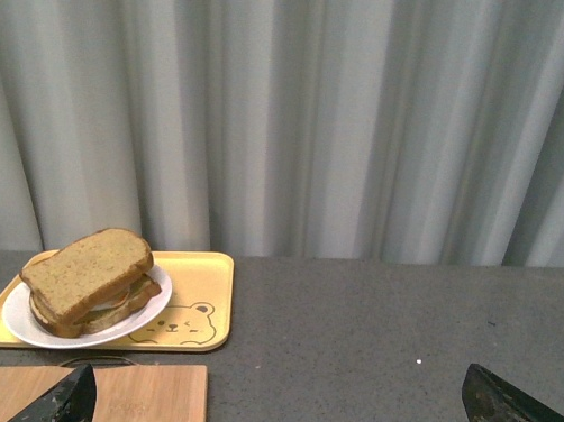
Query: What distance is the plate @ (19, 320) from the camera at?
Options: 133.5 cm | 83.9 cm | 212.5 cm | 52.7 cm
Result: 52.7 cm
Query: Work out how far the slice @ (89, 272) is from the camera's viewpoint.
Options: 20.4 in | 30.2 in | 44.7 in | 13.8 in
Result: 20.4 in
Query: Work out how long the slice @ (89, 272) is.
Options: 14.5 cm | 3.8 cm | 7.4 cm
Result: 14.5 cm
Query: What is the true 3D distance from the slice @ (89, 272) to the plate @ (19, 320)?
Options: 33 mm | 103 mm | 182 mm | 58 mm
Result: 103 mm
